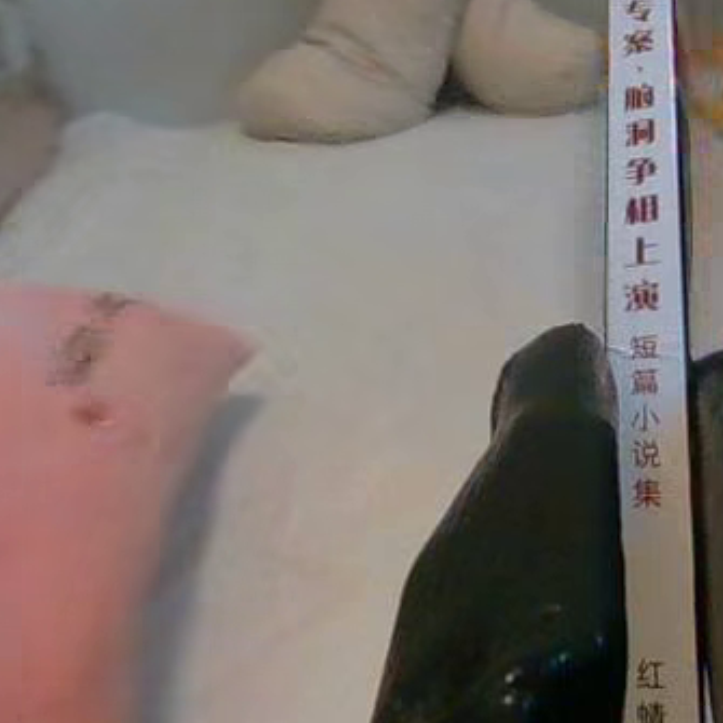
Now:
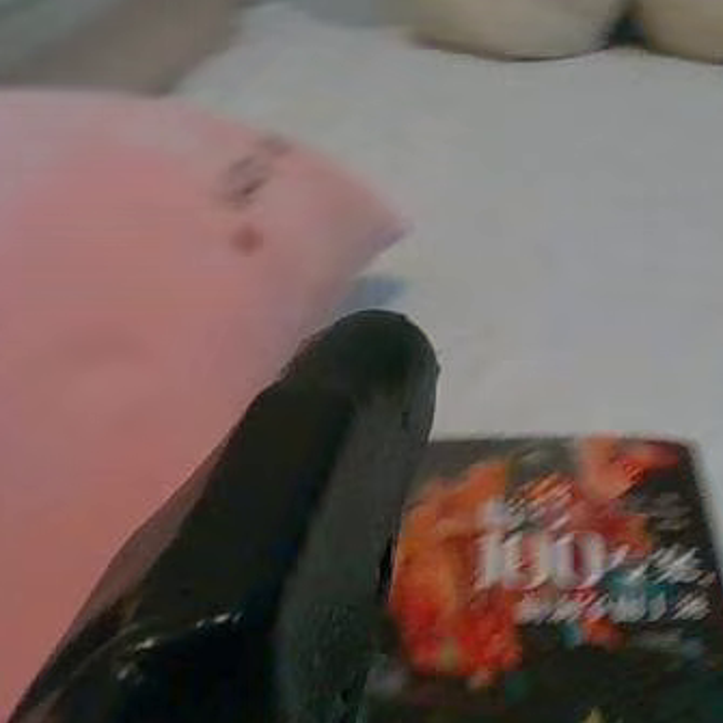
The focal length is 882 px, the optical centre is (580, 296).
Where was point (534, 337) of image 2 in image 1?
[389, 429]
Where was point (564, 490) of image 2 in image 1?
hidden
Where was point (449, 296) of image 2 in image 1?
[306, 403]
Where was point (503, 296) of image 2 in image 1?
[357, 393]
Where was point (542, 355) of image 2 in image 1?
[398, 445]
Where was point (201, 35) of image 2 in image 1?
[22, 163]
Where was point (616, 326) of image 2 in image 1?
[464, 404]
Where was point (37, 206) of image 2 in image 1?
out of view
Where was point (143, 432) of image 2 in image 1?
[22, 624]
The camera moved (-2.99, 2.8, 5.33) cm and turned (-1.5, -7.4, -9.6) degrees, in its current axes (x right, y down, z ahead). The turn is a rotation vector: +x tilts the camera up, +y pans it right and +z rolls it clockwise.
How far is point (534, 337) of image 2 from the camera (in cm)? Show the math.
In image 1: (389, 429)
Lens distortion: small
Corrected for the turn = (389, 429) rotated by (1.5, 7.4, 9.6) degrees = (489, 380)
Disparity in x = 489 - 534 = -45 px
Pixels from centre = 489 - 580 = -91 px
Depth = (focal length · move right - pixels from centre · move ahead) / disparity = (882 · (-2.99) - (-91) · 5.33) / (-45) = (-2637.18 - (-485.03)) / (-45) = -2152.15 / (-45) = 47.8 cm
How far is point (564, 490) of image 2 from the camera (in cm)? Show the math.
In image 1: hidden, so can't triangulate
Depth by eye ≈ 34.4 cm
